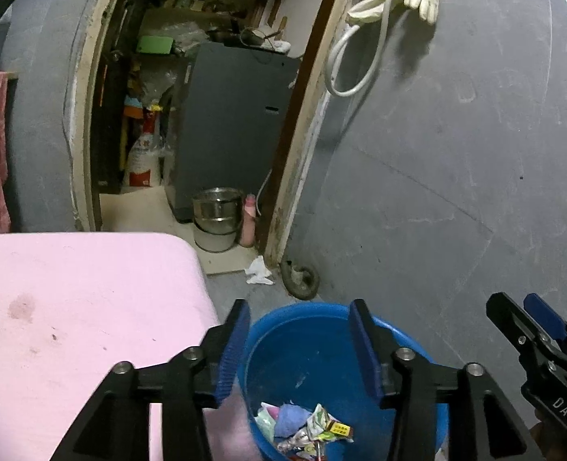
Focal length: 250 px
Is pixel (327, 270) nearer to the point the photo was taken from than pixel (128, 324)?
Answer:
no
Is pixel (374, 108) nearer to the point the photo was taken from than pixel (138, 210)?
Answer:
yes
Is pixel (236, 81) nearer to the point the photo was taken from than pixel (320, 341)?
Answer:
no
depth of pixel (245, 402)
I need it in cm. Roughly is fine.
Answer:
about 14 centimetres
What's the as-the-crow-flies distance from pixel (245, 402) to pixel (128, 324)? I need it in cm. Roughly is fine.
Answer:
about 11 centimetres
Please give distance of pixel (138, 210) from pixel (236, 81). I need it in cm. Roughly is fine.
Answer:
about 82 centimetres
